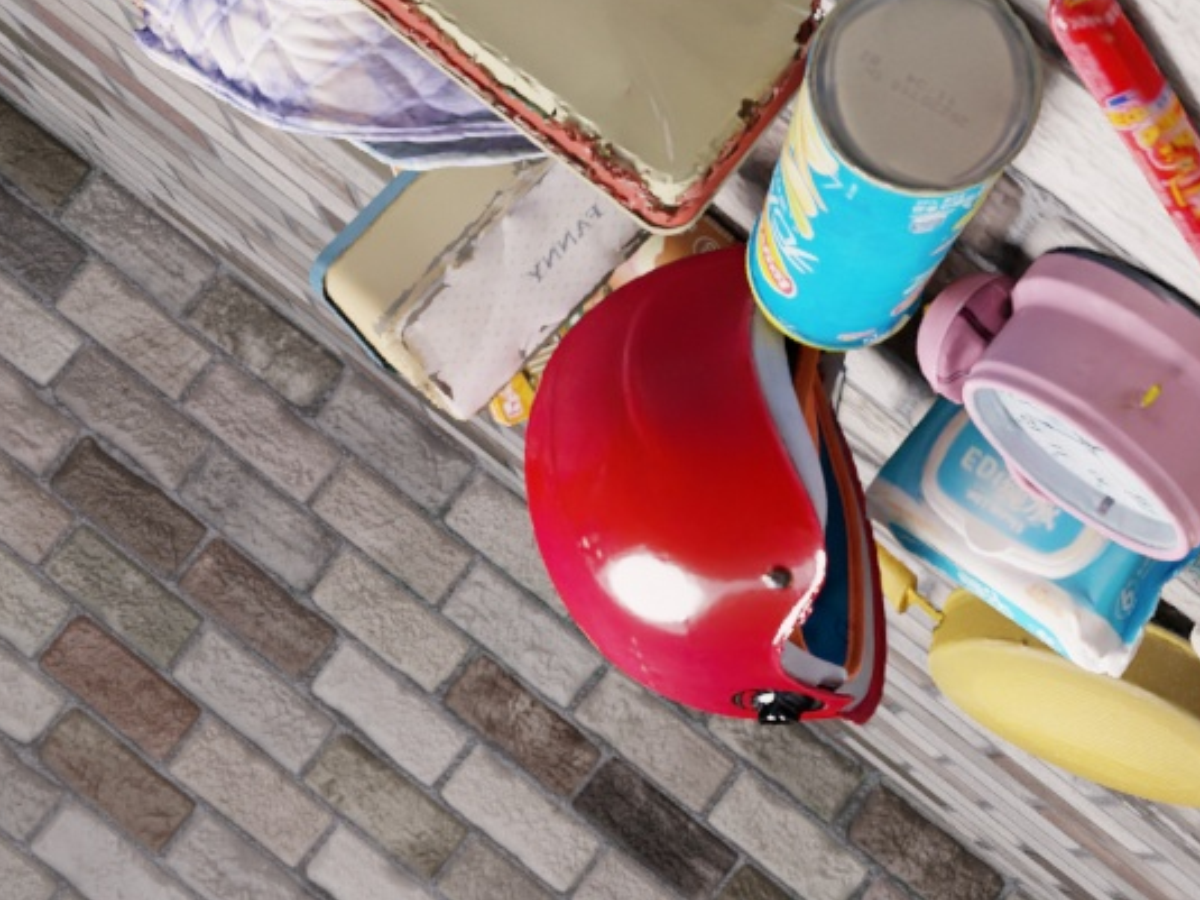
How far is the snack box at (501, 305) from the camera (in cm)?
107.3
